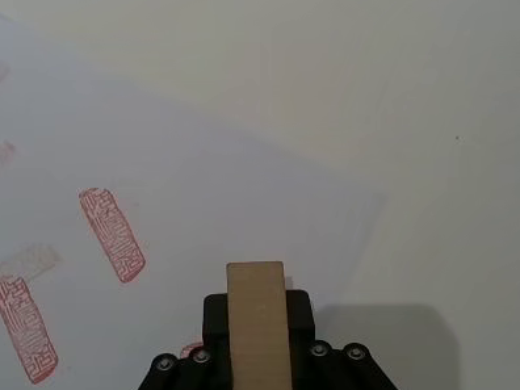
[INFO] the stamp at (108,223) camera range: 19.7 cm.
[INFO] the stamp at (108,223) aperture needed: 1.2 cm.
